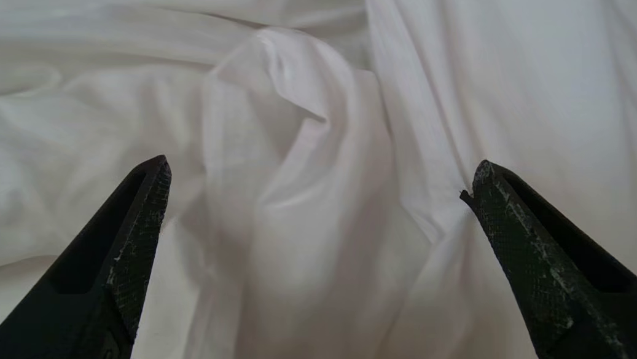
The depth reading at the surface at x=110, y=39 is 16.3 cm.
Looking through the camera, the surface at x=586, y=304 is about 7.7 cm away.
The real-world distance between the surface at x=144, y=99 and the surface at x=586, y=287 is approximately 15.8 cm.
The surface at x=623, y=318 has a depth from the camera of 7.3 cm.
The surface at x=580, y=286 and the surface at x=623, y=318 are 0.8 cm apart.
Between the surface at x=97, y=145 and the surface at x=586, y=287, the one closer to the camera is the surface at x=586, y=287.
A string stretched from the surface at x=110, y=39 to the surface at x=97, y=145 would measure 4.7 cm.
